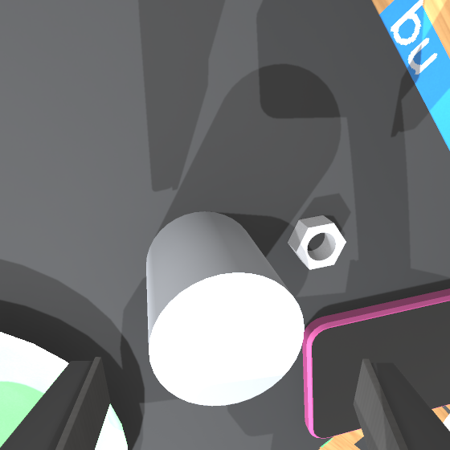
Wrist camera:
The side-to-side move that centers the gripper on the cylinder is 0.4 centimeters to the left.
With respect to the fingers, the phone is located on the right.
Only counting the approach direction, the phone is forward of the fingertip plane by 6.6 centimeters.
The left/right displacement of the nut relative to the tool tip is 4.1 centimeters to the right.
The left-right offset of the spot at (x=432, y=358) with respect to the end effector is 10.5 centimeters to the right.
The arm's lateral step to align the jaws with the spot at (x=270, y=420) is 2.1 centimeters to the right.
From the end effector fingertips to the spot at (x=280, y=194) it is 7.8 centimeters.
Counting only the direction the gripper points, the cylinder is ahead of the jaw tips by 0.8 centimeters.
